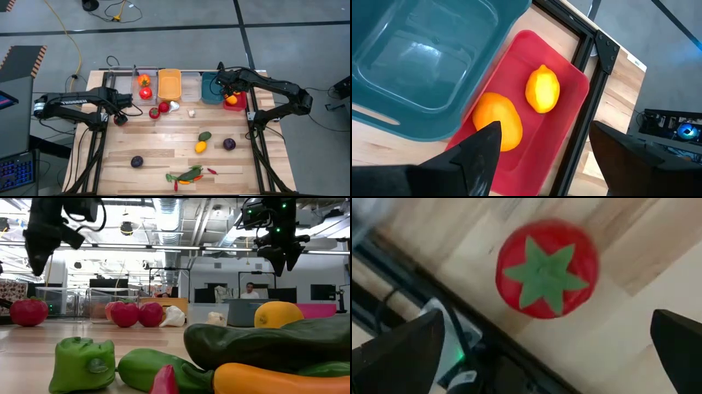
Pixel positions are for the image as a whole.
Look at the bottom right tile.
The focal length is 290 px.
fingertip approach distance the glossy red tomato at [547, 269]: 5.9cm
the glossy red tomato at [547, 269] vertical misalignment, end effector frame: Up by 0.2cm
